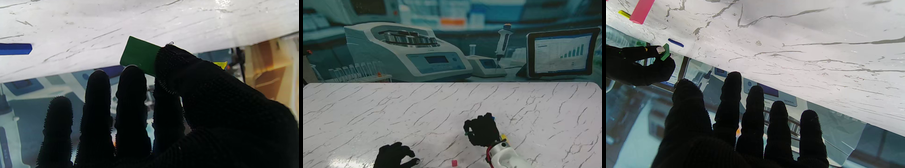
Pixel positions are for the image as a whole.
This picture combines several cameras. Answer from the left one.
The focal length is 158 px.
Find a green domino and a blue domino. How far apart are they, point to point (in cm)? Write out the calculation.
Green domino: at (138, 55), depth: about 10.4 cm
Blue domino: at (4, 48), depth: about 14.7 cm
Gap across the image: about 12.7 cm
Depth gap = 14.7 - 10.4 = 4.3 cm
Straight-line distance = sqrt(gap across the image^2 + depth gap^2) = sqrt(12.7^2 + 4.3^2) = 13.4 cm
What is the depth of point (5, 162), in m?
0.428
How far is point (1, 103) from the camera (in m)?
0.457
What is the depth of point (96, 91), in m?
0.120
